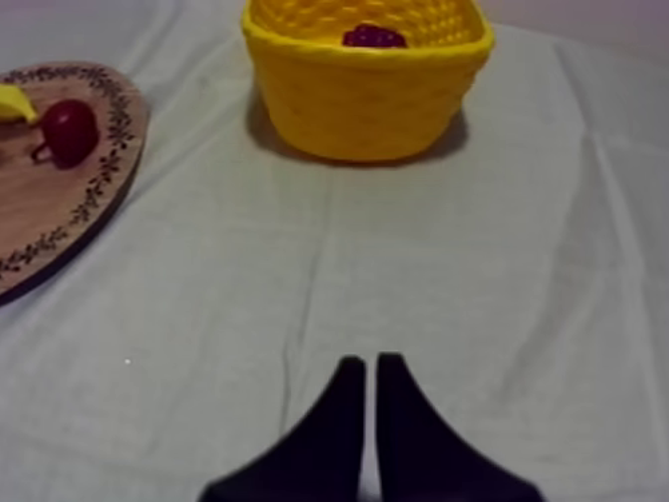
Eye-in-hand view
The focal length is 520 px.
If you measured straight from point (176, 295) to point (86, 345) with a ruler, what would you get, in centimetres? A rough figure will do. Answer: approximately 6 centimetres
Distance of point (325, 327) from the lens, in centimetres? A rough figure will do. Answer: approximately 30 centimetres
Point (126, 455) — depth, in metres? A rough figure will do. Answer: approximately 0.24 metres
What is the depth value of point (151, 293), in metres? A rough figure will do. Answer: approximately 0.31 metres
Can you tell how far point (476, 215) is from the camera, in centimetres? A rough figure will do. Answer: approximately 36 centimetres
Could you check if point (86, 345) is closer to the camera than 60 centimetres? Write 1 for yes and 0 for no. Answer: 1
